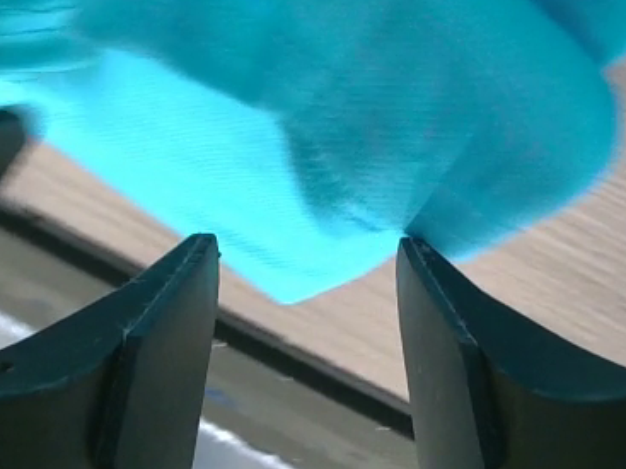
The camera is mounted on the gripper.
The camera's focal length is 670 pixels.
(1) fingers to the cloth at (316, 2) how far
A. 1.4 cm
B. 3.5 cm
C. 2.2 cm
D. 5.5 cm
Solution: D. 5.5 cm
